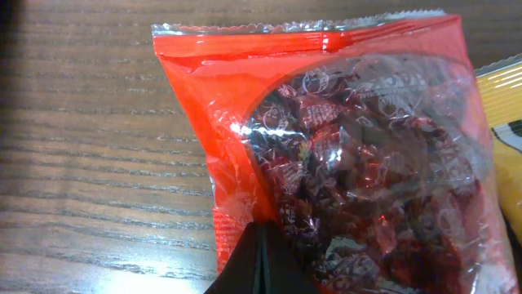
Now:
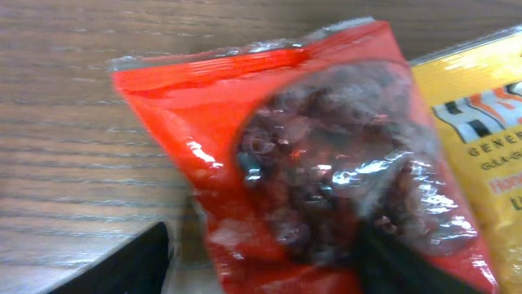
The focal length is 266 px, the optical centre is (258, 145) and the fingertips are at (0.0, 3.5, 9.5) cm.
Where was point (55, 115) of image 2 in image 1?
[111, 123]
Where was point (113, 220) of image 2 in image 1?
[157, 227]
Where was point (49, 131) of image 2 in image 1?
[105, 138]
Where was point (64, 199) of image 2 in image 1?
[116, 203]
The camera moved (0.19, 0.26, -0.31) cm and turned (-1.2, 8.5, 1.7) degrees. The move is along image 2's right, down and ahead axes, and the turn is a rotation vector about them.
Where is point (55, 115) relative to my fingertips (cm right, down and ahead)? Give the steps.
In image 1: (111, 123)
Lens distortion: small
Corrected for the turn = (111, 123) rotated by (1.2, -8.5, -1.7) degrees = (53, 120)
Parallax in y = 120 − 115 = 5 px, too small to triangulate
Depth ≈ 10.9 cm
Right of the camera ≈ -8.5 cm
Down from the camera ≈ -1.3 cm
From the fingertips = (right, down, depth) − fingertips = (-8.5, -1.3, 10.9) − (0.0, 3.5, 9.5) = (-8.5, -4.8, 1.4) cm
If I closed now, would that point be between the fingertips? no
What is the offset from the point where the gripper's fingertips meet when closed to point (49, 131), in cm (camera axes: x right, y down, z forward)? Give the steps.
In image 1: (105, 138)
Lens distortion: small
Corrected for the turn = (105, 138) rotated by (1.2, -8.5, -1.7) degrees = (47, 137)
Parallax in y = 137 − 131 = 6 px, too small to triangulate
Depth ≈ 10.8 cm
Right of the camera = (x − centre x) × depth / focal length = (49 − 258) × 10.8 / 266 = -8.5 cm
Down from the camera = (y − centre y) × depth / focal length = (131 − 145) × 10.8 / 266 = -0.6 cm
From the fingertips = (right, down, depth) − fingertips = (-8.5, -0.6, 10.8) − (0.0, 3.5, 9.5) = (-8.5, -4.1, 1.3) cm
If I closed now, would that point be between the fingertips? no
